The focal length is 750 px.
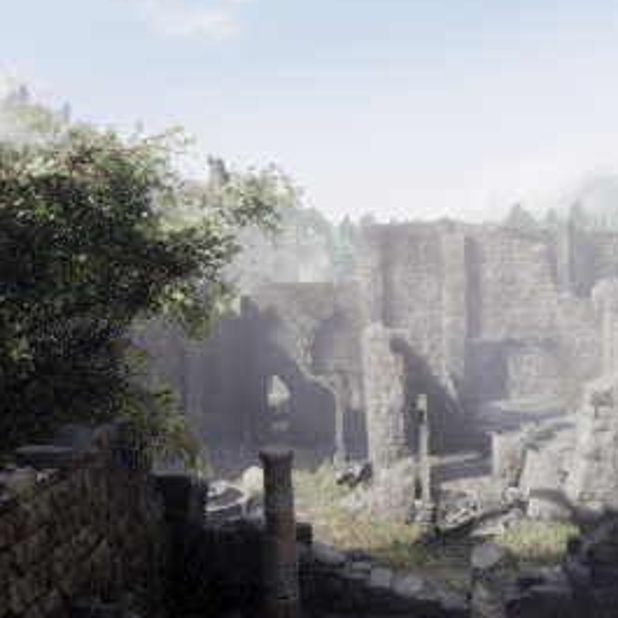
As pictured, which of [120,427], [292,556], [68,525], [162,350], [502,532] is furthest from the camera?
[162,350]

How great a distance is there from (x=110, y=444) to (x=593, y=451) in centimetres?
2005

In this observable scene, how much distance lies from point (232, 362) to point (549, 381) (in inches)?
759

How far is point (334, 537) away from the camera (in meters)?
25.8

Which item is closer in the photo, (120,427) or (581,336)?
(120,427)

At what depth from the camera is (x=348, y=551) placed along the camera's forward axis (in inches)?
934

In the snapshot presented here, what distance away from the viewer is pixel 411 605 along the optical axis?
50.9 feet

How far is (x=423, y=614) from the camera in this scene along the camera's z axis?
50.7 feet

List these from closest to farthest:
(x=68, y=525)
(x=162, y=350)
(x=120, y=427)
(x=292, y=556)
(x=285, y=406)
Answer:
(x=68, y=525) → (x=120, y=427) → (x=292, y=556) → (x=162, y=350) → (x=285, y=406)

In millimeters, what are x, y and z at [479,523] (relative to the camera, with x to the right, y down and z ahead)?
(5660, 7306, 26115)

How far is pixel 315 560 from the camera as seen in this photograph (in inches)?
617

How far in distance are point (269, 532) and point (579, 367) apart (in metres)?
37.4

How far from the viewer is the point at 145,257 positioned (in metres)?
11.5

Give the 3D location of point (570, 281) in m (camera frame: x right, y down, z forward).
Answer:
(18.42, -1.98, 54.79)

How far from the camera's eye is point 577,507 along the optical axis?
88.0 feet

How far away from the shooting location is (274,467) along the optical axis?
1283 centimetres

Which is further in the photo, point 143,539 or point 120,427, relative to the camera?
point 143,539

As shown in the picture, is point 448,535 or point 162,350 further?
point 162,350

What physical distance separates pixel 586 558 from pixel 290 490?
6.33 m

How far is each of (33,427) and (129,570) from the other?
285 cm

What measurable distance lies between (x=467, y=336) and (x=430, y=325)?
7.68ft

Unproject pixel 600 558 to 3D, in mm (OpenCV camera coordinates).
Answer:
(5569, 4838, 15073)

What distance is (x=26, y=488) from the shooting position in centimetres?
889
